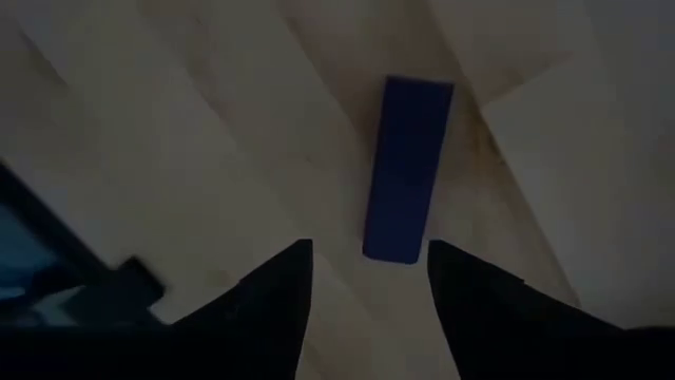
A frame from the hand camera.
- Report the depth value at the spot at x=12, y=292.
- ~7.7 in
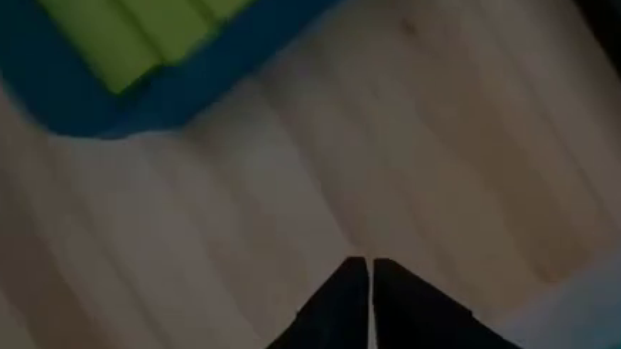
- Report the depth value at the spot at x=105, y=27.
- ~7.5 in
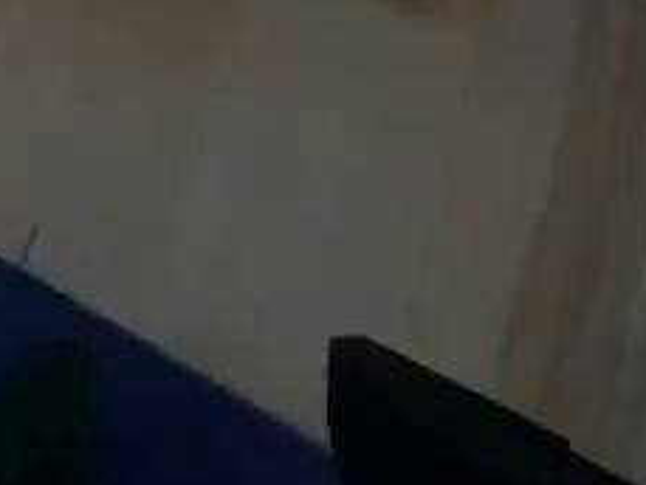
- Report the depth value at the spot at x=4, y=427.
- ~2.9 in
